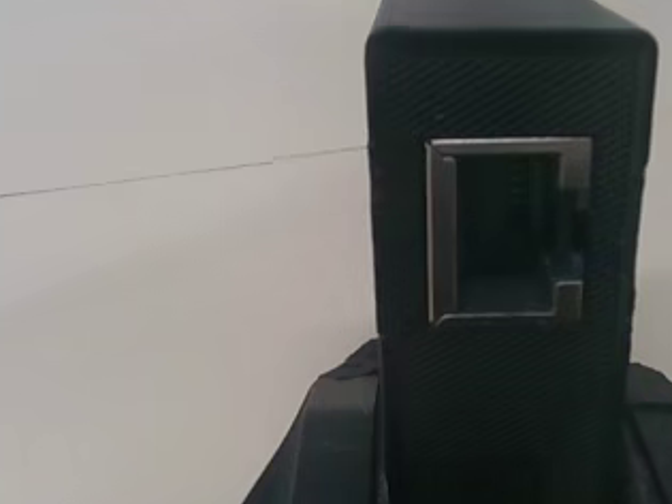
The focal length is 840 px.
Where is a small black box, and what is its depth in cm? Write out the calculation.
Location: (510, 86)
Opposite edges: (378, 319), (630, 319)
Apparent size = 630 - 378 = 252 px
Real size ≈ 2.1 cm
Depth = focal length · real size / apparent size = 840 · 2.1 / 252 = 7.0 cm
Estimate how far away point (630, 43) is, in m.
0.065
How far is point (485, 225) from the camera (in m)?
0.069
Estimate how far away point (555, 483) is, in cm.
7.6
